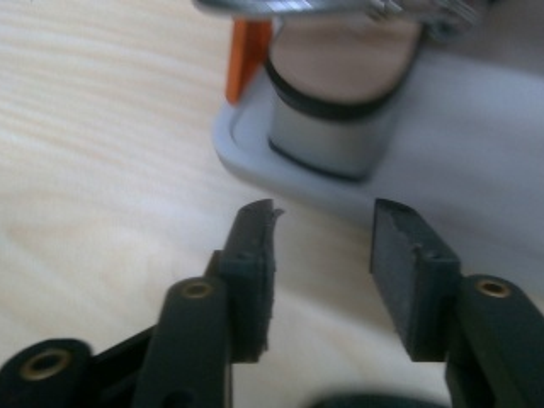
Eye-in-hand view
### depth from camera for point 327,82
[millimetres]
about 125 millimetres

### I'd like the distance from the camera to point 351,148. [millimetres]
about 149 millimetres

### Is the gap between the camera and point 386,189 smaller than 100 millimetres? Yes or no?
no

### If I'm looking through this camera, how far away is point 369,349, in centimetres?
about 15 centimetres

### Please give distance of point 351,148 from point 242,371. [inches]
about 4 inches

